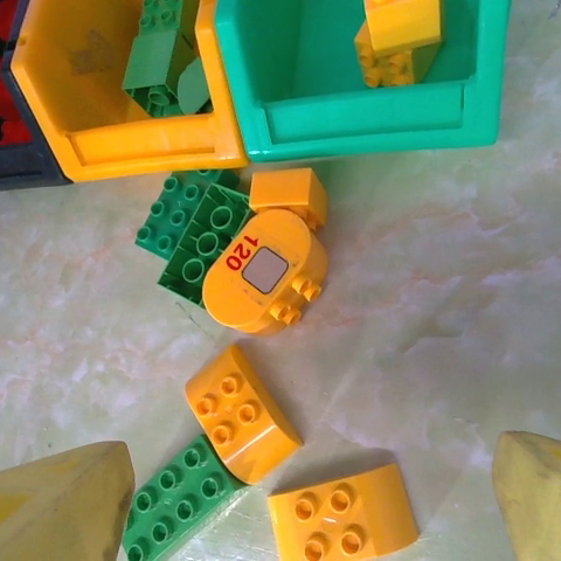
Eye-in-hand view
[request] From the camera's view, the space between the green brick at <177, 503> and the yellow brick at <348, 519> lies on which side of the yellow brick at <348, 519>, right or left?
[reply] Left
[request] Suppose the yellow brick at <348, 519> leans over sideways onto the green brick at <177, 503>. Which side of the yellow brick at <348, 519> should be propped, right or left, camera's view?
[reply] Left
